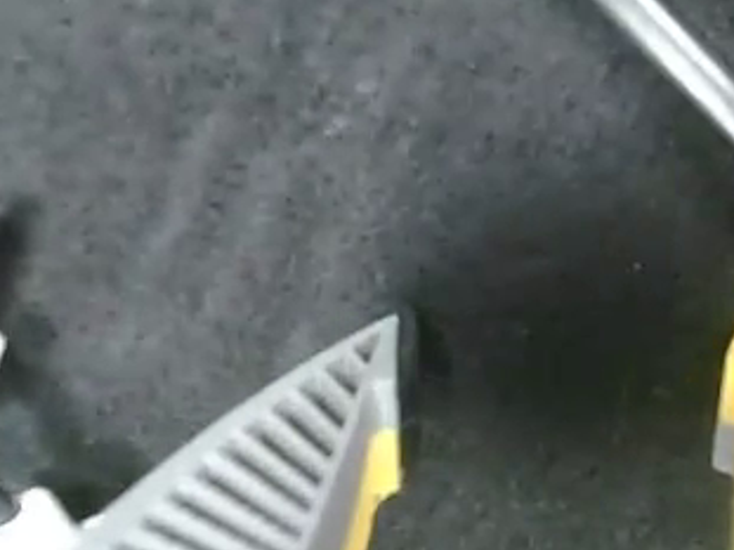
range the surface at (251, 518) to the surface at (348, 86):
43 millimeters
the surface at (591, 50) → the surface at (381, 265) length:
33 millimeters
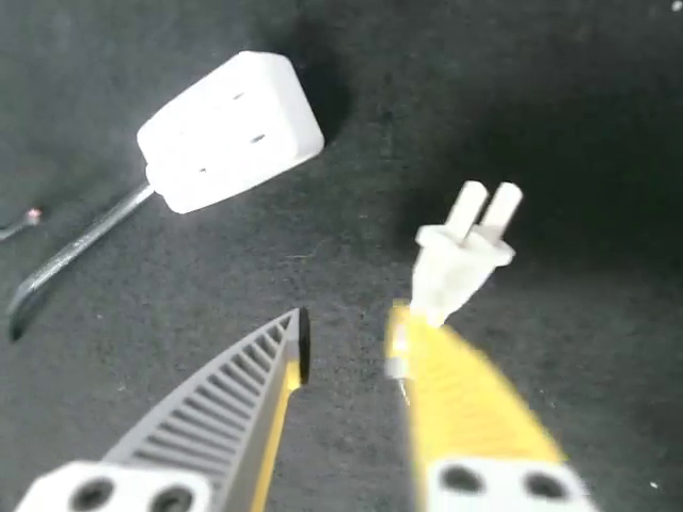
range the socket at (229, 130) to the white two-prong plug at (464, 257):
75 millimeters
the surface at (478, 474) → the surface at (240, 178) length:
101 millimeters
